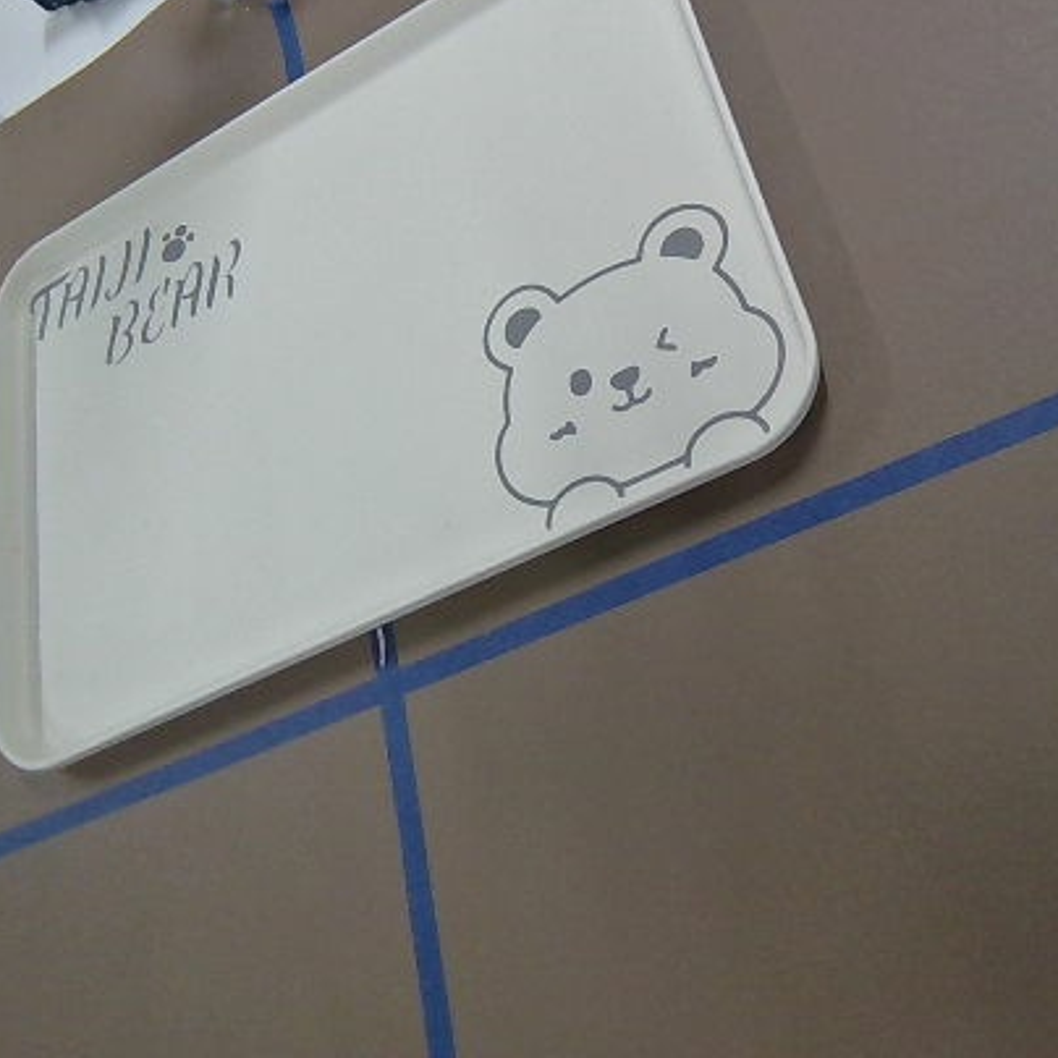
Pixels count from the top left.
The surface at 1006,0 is 0.0 inches above the work surface.
